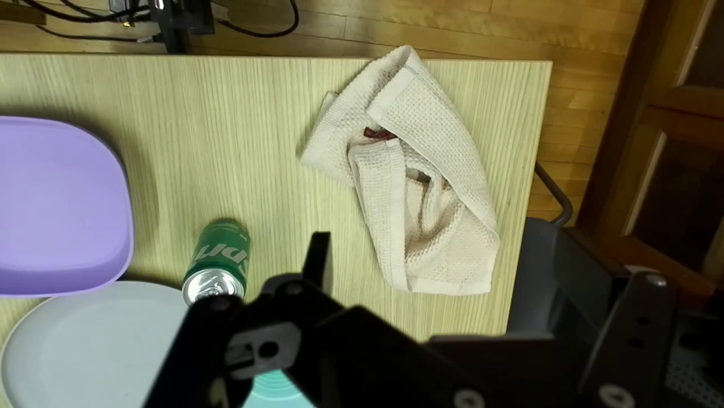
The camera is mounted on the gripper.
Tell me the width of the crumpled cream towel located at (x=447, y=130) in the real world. Around 0.156 m.
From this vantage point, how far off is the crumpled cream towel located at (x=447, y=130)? Around 0.463 m.
